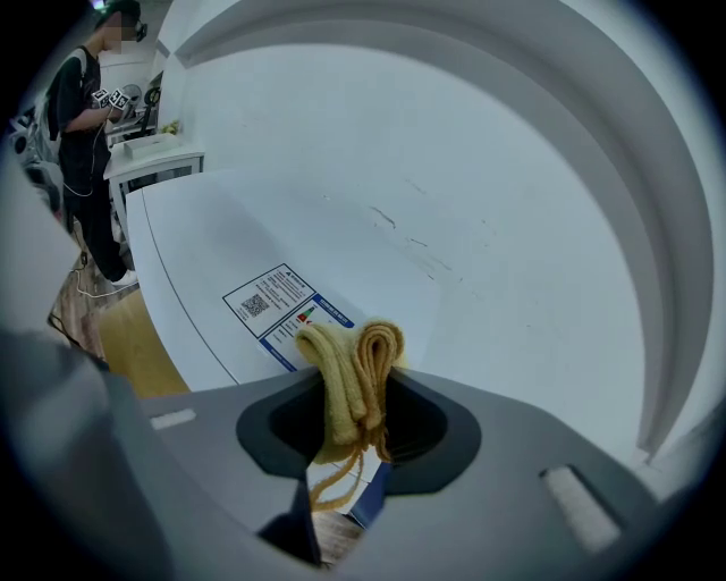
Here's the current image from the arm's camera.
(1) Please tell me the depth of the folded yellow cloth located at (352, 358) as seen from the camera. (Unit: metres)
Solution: about 0.095 m
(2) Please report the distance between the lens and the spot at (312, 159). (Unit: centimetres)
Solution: about 39.6 cm
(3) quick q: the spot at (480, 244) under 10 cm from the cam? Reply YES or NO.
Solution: NO
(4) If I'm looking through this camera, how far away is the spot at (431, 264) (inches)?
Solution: about 15.4 in
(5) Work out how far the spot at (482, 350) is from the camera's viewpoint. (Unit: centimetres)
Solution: about 42.0 cm
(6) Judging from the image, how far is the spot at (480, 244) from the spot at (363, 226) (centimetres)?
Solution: about 28.1 cm
